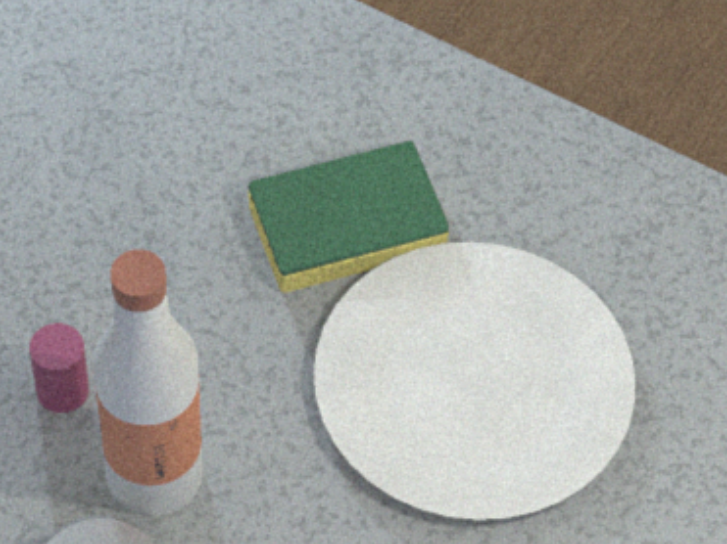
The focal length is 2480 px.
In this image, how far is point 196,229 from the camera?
162.8cm

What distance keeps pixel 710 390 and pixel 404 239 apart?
215mm

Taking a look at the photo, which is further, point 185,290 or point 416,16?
point 416,16

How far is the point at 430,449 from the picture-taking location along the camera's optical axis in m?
1.541

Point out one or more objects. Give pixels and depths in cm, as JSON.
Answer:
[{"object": "plate", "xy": [475, 380], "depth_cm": 156.9}, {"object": "sponge", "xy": [345, 216], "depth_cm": 160.5}, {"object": "bottle", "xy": [147, 394], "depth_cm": 139.3}]

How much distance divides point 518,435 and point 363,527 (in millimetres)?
115

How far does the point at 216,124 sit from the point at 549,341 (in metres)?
0.276

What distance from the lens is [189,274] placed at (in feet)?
5.278

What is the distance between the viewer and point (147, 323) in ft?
4.439

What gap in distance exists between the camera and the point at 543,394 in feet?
5.134

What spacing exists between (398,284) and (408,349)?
45 millimetres

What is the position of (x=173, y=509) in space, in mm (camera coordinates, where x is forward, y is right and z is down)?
(1513, -116, 146)

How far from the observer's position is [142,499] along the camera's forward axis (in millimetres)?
1497

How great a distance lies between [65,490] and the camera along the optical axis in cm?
152.1

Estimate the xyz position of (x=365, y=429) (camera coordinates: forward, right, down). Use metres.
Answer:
(1.539, 0.001, 0.098)

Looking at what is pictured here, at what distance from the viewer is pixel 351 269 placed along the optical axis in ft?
5.262
